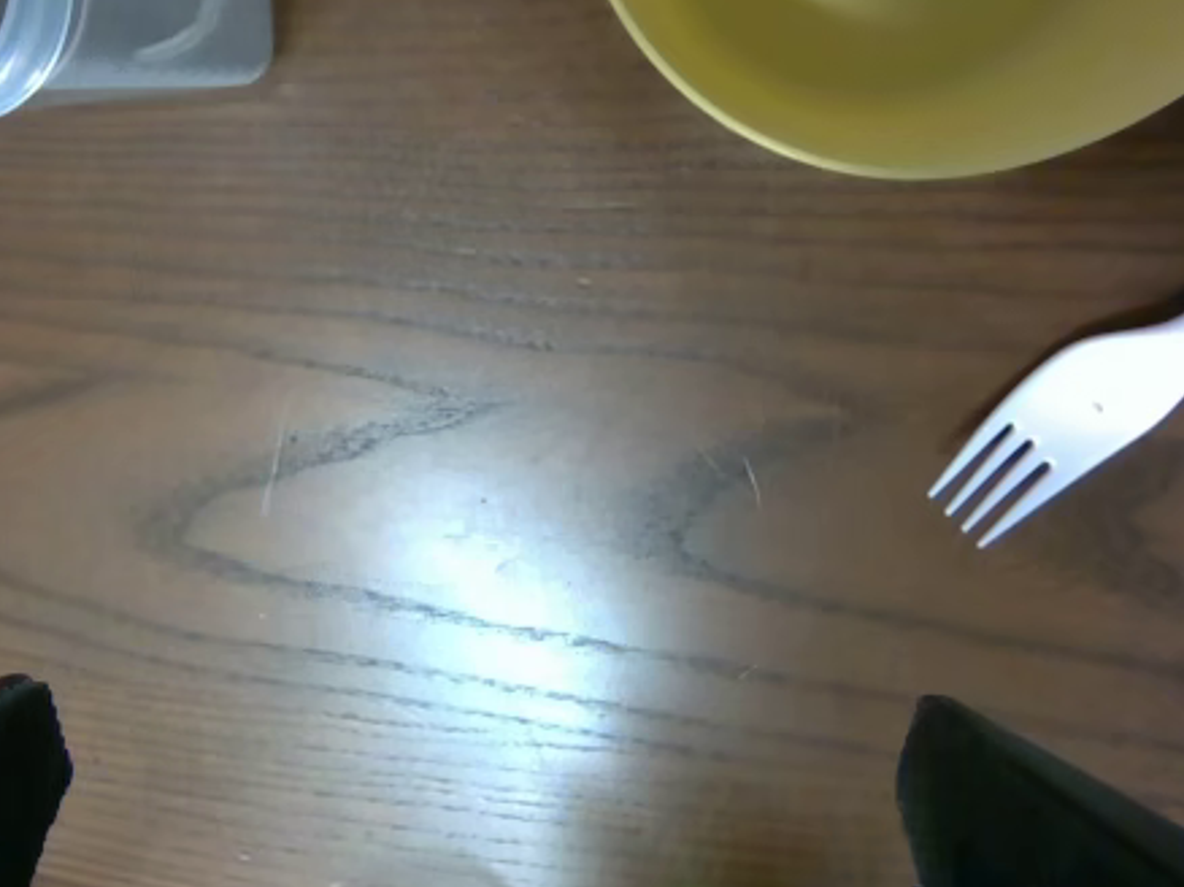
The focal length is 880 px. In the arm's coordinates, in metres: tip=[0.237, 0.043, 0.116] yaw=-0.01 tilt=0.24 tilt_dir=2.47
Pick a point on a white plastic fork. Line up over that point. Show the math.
White plastic fork: at (1125, 398)
Where the gripper would land: (570, 434)
Gap right in the image: about 0.119 m
Gap up in the image: about 0.017 m
Image right, in the arm's axes = (cos(yaw), sin(yaw)) = (cos(-0.01), sin(-0.01)) = (1.000, -0.010)
Image up, in the arm's axes = (-sin(yaw), cos(yaw)) = (0.010, 1.000)
Move = gap right * image right + gap up * image up = 0.119 * (1.000, -0.010) + 0.017 * (0.010, 1.000) = (0.119, 0.016) m
Goal = tip + move = (0.237, 0.043) + (0.119, 0.016) = (0.356, 0.059) m
Length of the move = sqrt(0.119^2 + 0.016^2) = 0.120 m
Lined up before moving (within 0.02 m)? 0.120 >= 0.02, so no
